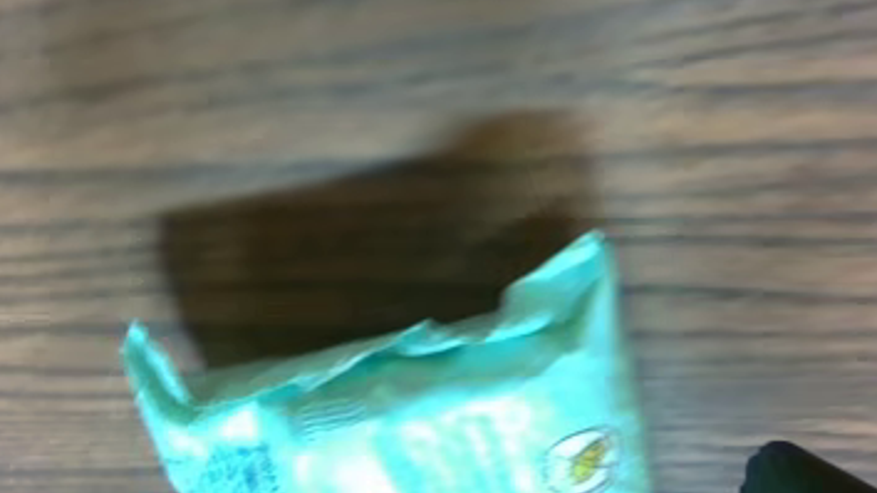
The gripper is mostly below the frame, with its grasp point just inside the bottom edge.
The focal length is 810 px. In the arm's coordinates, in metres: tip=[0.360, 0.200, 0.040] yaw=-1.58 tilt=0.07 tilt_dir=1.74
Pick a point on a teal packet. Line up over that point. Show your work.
Teal packet: at (407, 469)
Where the gripper would land: (367, 381)
Error right in the image ≈ 0.006 m
Error up in the image ≈ -0.012 m
Image right, in the arm's axes = (cos(yaw), sin(yaw)) = (cos(-1.58), sin(-1.58)) = (-0.009, -1.000)
Image up, in the arm's axes = (-sin(yaw), cos(yaw)) = (1.000, -0.009)
Move = error right * image right + error up * image up = 0.006 * (-0.009, -1.000) + (-0.012) * (1.000, -0.009) = (-0.012, -0.006) m
Target = tip + move = (0.360, 0.200) + (-0.012, -0.006) = (0.348, 0.194) m
Length of the move = sqrt((-0.012)^2 + (-0.006)^2) = 0.013 m
Lined up before moving (within 0.02 m)? 0.013 < 0.02, so yes
